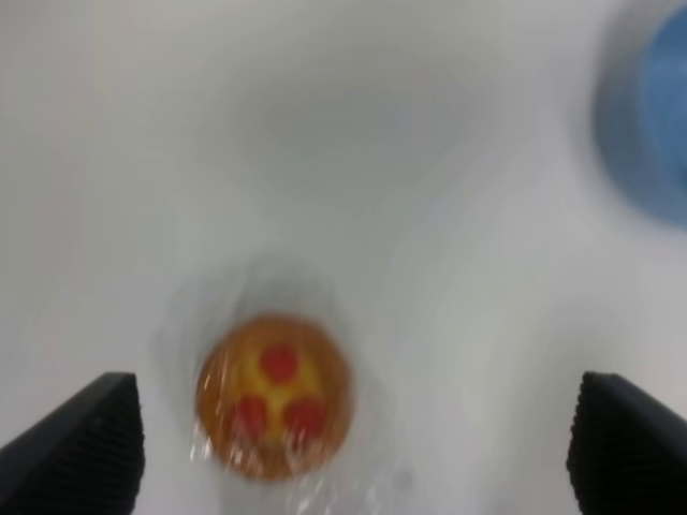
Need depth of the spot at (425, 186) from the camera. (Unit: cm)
Around 34.3 centimeters.
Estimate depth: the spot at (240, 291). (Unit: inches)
Around 13.0 inches.
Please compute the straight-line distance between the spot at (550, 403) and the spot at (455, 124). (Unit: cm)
Around 15.4 centimeters.
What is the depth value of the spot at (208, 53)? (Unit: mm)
Around 337 millimeters.
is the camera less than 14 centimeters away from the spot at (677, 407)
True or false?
False.
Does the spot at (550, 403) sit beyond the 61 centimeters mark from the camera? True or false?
False.
